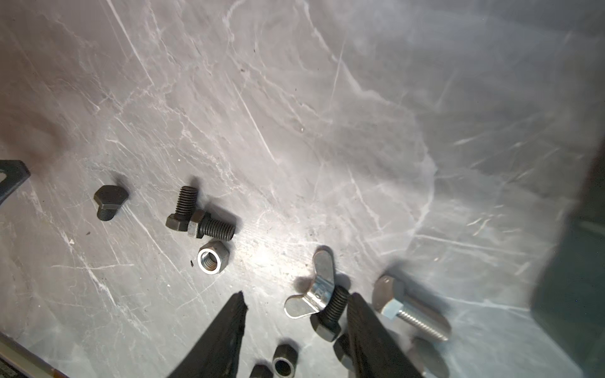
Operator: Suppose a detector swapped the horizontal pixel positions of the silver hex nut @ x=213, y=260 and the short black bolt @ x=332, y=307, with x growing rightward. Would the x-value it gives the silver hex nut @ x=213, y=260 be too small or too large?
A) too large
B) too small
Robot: A) too large
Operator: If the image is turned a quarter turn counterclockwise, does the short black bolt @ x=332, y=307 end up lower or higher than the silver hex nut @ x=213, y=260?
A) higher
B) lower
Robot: A) higher
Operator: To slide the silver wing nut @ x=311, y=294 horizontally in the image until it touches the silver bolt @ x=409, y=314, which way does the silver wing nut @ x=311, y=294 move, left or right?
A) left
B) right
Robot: B) right
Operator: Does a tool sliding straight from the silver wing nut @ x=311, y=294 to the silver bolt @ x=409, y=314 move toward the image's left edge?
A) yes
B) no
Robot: B) no
